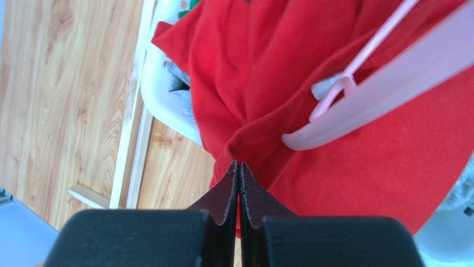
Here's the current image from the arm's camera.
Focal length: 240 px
With 5 centimeters more along my pointing direction, would I still be short of the red cloth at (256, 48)?
=> Yes.
Is the grey garment at (460, 197) less than 10 centimeters from the gripper's fingertips?
=> No.
How much do the fingers need to go left or right to get in line with the red cloth?
=> Probably 1.2 centimeters to the right.
